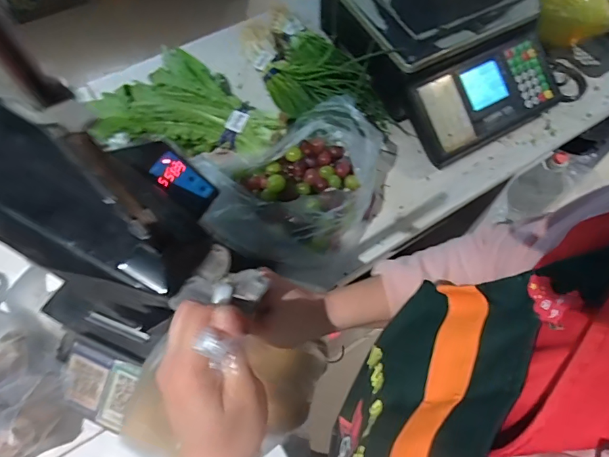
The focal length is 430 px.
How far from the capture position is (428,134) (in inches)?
29.52

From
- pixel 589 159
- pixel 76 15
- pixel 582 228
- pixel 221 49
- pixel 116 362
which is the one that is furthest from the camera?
pixel 76 15

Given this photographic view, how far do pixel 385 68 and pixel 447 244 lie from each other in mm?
437

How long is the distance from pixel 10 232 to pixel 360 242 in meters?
0.499

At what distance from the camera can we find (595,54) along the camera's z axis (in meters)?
0.859

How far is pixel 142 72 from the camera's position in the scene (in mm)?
928

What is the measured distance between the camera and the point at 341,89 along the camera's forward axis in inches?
32.30

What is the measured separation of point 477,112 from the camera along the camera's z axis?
2.471ft

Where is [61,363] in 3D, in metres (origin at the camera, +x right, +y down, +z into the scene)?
(-0.332, 0.187, 0.637)

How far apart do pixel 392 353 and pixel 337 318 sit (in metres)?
0.066

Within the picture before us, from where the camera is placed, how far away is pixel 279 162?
790mm

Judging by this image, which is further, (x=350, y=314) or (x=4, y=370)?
(x=4, y=370)

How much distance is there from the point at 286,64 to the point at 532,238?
24.70 inches

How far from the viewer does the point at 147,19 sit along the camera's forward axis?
7.377ft

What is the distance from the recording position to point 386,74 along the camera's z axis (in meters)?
0.771

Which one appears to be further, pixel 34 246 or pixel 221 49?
pixel 221 49

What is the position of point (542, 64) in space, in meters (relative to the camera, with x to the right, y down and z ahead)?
(0.455, -0.313, 0.789)

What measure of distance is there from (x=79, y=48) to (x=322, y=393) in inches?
85.57

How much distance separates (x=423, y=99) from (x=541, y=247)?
465mm

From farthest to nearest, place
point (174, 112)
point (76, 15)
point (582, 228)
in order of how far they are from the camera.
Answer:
1. point (76, 15)
2. point (174, 112)
3. point (582, 228)

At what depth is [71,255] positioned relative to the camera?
375 millimetres

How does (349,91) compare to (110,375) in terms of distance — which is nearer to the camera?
(110,375)

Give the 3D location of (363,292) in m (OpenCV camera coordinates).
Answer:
(0.061, 0.065, 0.437)
